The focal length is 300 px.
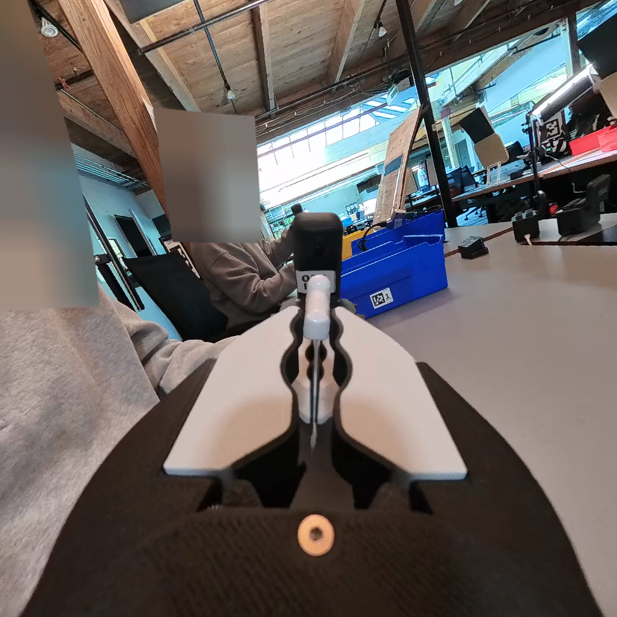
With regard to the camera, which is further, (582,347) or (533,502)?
(582,347)

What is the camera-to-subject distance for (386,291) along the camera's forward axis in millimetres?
580

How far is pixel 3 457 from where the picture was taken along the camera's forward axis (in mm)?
224

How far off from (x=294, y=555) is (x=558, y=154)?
10.978 ft

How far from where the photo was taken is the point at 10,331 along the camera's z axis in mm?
278

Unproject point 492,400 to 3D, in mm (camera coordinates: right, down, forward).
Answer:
(167, 85, 262)

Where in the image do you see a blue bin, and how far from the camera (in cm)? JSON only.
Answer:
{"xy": [397, 263], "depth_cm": 56.3}

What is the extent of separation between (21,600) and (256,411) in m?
0.258

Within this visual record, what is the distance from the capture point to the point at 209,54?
4.078 meters

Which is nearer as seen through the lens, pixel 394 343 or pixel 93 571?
pixel 93 571

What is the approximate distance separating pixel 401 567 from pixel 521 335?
14.86 inches

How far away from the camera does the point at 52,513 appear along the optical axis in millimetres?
232

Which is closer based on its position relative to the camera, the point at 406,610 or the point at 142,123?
the point at 406,610

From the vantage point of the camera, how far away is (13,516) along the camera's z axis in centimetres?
21.5

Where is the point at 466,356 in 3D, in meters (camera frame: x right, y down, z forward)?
(0.187, 0.059, 0.344)

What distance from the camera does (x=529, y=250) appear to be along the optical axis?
0.617 m

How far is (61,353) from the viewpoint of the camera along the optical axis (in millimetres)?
309

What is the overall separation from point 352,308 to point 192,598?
26.9cm
